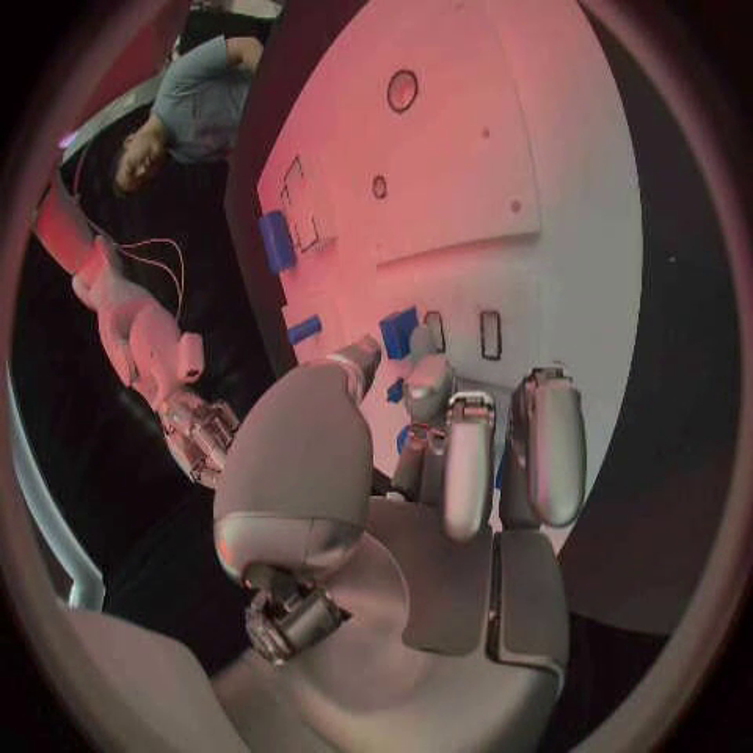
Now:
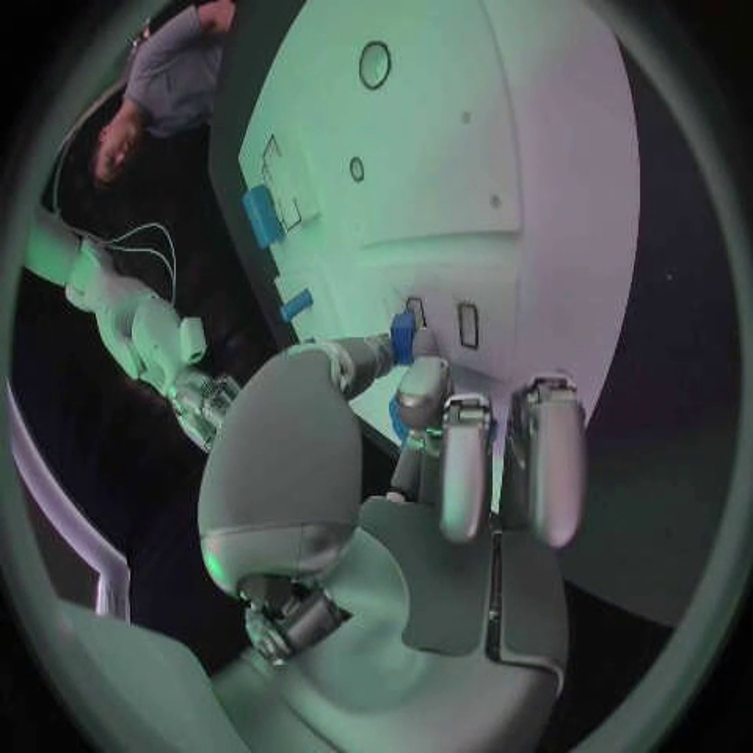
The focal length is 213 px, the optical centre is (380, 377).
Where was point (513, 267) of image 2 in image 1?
[533, 271]
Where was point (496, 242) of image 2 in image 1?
[515, 248]
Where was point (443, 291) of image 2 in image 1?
[464, 301]
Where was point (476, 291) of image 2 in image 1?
[498, 297]
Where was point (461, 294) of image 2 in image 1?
[484, 301]
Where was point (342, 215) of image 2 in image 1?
[361, 234]
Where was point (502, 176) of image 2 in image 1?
[520, 183]
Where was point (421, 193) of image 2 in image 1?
[443, 205]
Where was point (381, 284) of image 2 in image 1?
[397, 303]
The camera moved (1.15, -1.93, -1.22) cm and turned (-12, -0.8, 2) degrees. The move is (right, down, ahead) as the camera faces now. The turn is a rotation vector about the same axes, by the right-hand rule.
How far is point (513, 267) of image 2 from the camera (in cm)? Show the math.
In image 1: (533, 271)
Lens distortion: too large to triangulate
Depth ≈ 8.5 cm
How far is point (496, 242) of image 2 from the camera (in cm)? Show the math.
In image 1: (515, 248)
Lens distortion: too large to triangulate
Depth ≈ 8.4 cm
